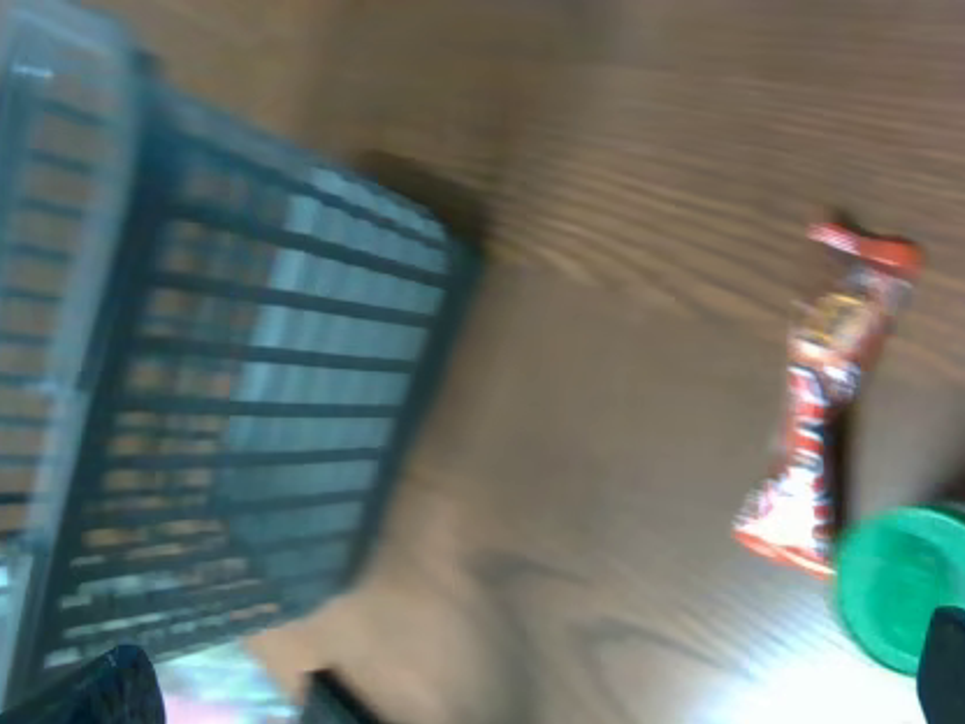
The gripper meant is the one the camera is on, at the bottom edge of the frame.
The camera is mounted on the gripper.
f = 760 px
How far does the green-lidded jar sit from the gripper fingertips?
0.243 meters.
